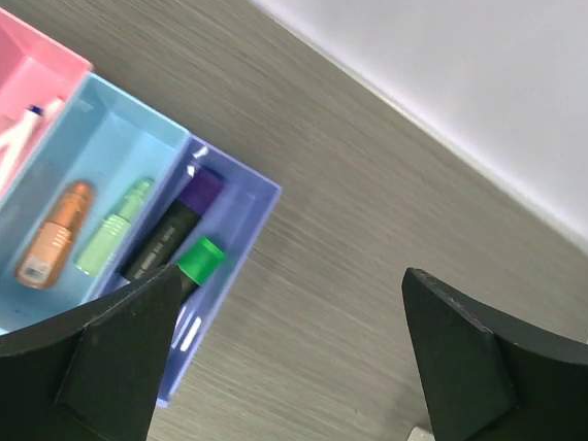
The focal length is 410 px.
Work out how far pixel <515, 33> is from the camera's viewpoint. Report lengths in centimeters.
27.3 cm
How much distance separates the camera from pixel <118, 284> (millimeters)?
309 mm
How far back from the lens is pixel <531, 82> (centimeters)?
30.2 cm
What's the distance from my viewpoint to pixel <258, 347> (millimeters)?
350 mm
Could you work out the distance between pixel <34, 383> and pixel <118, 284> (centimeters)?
25.9 cm
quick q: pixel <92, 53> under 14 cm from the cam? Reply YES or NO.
NO
